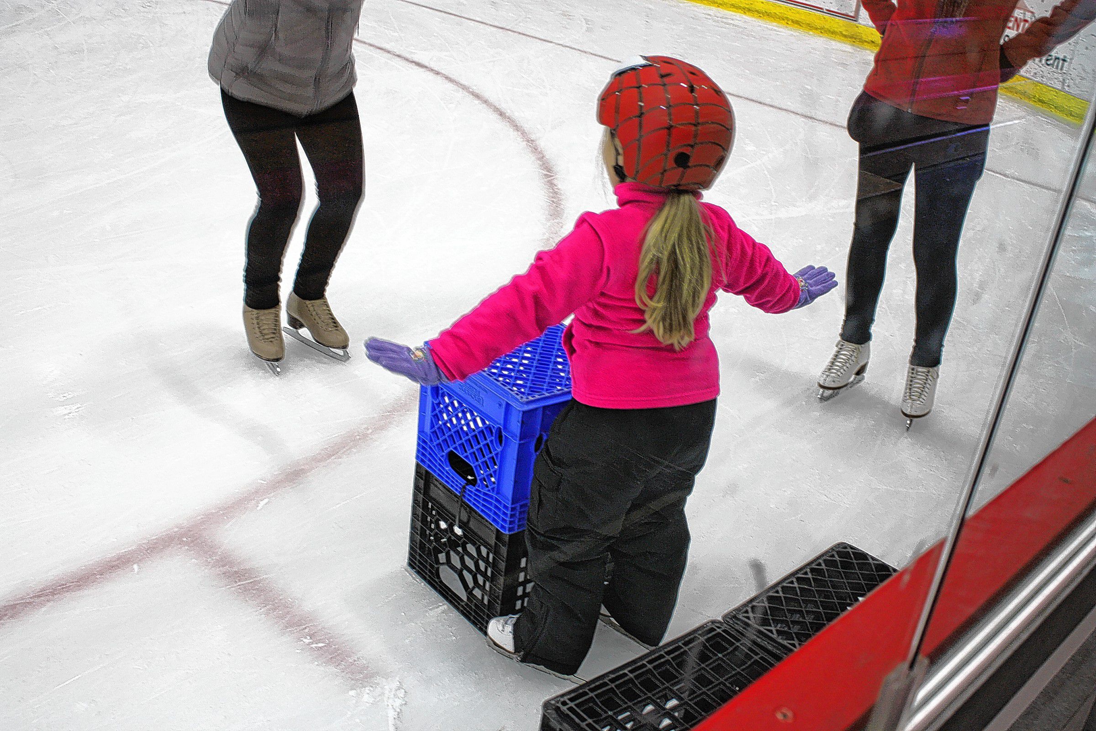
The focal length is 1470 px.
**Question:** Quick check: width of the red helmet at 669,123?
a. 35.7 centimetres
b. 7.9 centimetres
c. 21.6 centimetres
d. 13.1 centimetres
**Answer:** c. 21.6 centimetres

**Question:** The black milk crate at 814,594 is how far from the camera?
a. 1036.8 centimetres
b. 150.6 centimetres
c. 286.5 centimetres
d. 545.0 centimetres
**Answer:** c. 286.5 centimetres

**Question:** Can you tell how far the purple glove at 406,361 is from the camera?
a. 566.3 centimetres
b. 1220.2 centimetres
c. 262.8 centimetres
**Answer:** c. 262.8 centimetres

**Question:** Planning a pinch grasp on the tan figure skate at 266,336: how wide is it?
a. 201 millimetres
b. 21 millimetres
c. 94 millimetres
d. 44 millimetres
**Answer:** c. 94 millimetres

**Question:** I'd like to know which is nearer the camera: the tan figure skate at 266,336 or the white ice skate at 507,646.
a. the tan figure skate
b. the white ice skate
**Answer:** b. the white ice skate

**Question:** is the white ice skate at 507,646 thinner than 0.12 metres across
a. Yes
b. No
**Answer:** a. Yes

